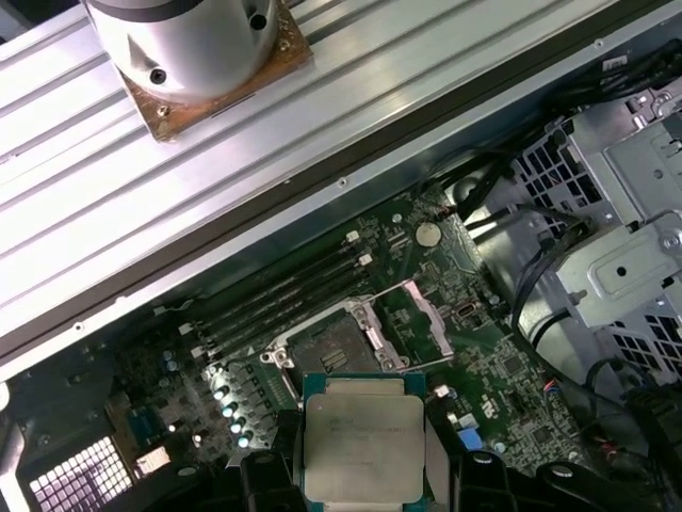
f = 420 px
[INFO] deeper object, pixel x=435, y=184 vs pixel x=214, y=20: Pixel x=435, y=184
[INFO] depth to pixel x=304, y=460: 15.0 centimeters
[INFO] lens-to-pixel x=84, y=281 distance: 36.6 centimeters
